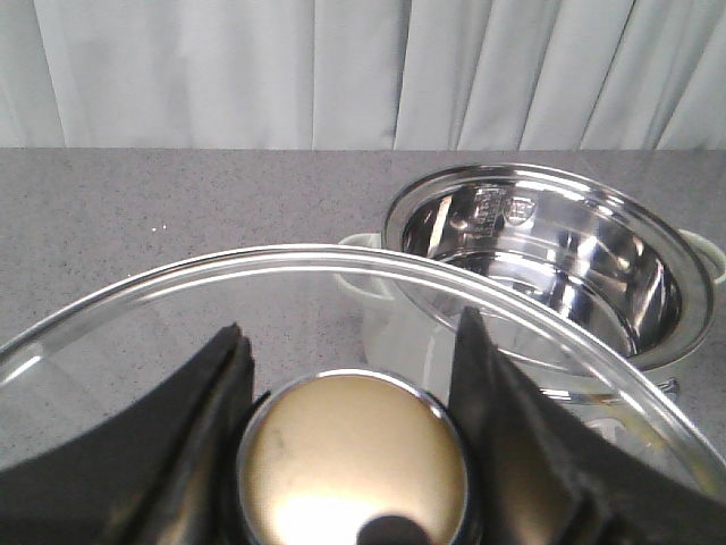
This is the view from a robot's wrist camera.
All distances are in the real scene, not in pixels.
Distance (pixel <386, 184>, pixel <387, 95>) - 12 cm.
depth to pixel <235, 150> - 77 cm.
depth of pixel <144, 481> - 7 cm.
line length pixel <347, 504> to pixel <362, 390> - 2 cm.
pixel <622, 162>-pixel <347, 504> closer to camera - Pixel <347, 504>.
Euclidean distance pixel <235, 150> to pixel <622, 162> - 56 cm.
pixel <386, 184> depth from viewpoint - 72 cm.
